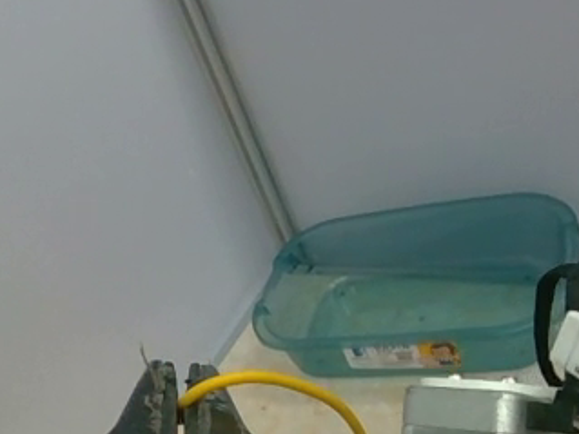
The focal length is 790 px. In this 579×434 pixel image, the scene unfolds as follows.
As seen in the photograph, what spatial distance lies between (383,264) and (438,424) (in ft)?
2.71

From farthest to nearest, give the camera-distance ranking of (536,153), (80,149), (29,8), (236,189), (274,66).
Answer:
(236,189)
(274,66)
(536,153)
(80,149)
(29,8)

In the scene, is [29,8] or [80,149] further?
[80,149]

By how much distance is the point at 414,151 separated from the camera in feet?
3.38

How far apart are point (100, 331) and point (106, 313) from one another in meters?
0.02

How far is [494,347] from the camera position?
85.6 cm

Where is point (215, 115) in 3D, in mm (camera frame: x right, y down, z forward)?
(-107, -139, 1095)

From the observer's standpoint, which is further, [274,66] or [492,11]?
[274,66]

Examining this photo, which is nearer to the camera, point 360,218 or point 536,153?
point 536,153

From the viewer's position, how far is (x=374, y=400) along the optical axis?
0.90m

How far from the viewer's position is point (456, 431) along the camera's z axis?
0.27 meters

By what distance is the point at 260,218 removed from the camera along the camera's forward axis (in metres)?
1.18

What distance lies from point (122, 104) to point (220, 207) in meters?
0.23

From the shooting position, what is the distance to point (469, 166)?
1.01 meters

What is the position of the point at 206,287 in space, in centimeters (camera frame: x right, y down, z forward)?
(-11.8, 9.8, 107.2)

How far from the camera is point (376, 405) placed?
893 millimetres

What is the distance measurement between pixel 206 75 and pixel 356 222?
11.21 inches

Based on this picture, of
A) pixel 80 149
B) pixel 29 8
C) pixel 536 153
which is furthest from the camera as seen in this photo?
pixel 536 153

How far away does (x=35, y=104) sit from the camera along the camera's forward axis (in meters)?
0.83

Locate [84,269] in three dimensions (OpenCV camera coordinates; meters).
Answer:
(-0.240, 0.061, 0.889)

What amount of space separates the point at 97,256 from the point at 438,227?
17.12 inches

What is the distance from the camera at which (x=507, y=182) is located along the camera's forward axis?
99.8 cm

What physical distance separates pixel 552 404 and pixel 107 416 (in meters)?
0.74
